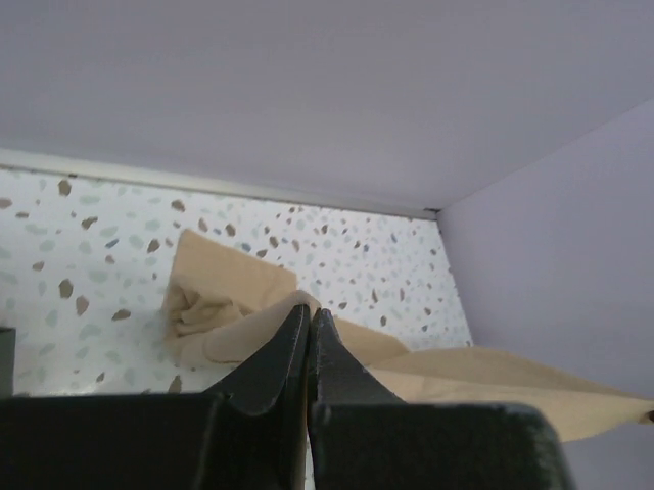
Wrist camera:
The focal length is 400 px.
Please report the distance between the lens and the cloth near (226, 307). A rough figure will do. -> Relative to the camera, the cloth near (226, 307) sits at a depth of 50 cm.
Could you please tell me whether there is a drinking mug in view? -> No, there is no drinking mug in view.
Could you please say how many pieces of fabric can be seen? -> There is one piece of fabric.
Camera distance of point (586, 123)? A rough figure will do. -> The camera sees point (586, 123) at a depth of 70 cm.
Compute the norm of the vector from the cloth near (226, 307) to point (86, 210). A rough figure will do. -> The Euclidean distance from the cloth near (226, 307) to point (86, 210) measures 20 cm.
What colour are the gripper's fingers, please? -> Black.
